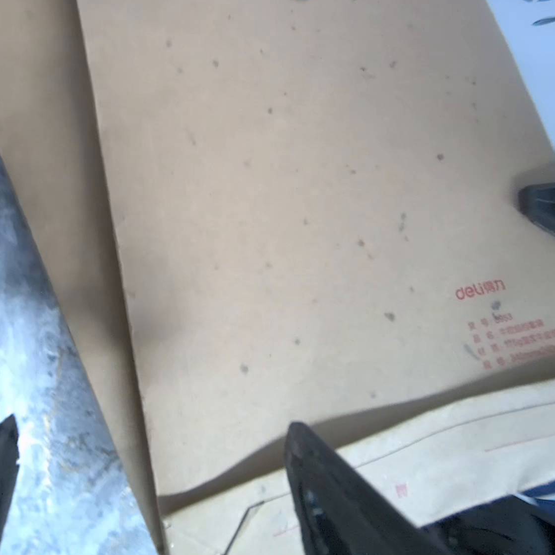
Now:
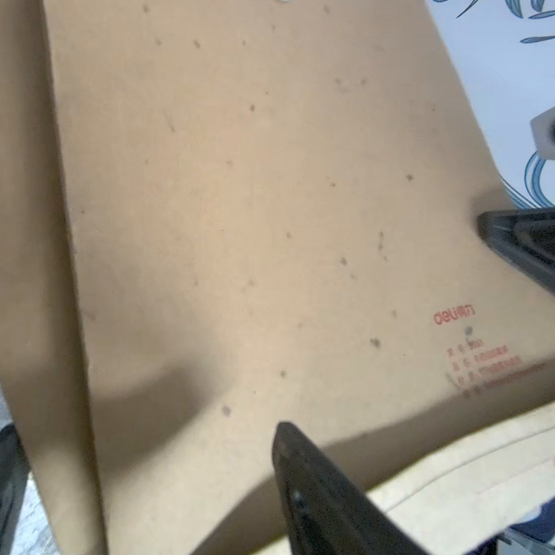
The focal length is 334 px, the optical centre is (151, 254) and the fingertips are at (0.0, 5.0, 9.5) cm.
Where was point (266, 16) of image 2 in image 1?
[286, 19]
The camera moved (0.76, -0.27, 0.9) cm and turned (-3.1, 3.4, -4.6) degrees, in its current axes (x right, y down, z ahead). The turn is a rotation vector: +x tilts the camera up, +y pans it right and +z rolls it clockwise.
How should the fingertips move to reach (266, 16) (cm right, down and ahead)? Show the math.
Match in image 1: (286, 19)
Lens distortion: small, but non-square pixels can throw off triangulation
Depth by eye ≈ 15.1 cm
Right of the camera ≈ 5.2 cm
Down from the camera ≈ -10.1 cm
Offset = (right, down, depth) - fingertips = (5.2, -10.1, 15.1) - (0.0, 5.0, 9.5) = (5.2, -15.1, 5.6) cm
Between the fingers? no
